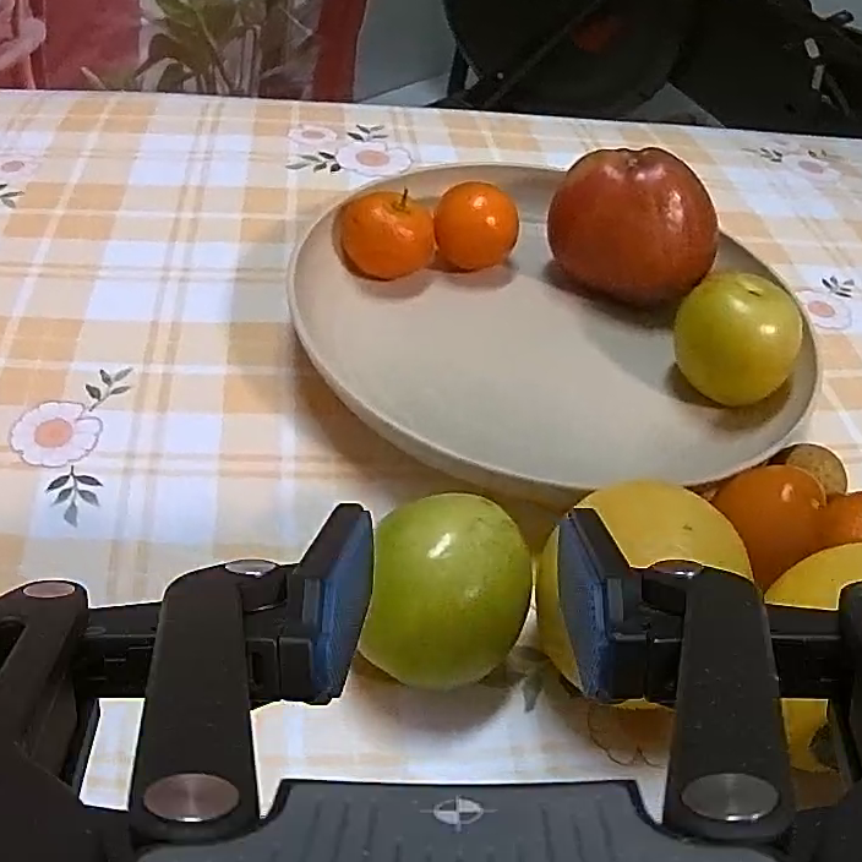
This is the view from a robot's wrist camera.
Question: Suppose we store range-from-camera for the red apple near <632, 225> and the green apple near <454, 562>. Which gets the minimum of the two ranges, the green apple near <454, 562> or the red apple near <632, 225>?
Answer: the green apple

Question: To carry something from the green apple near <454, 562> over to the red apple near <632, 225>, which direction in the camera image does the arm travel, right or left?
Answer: right

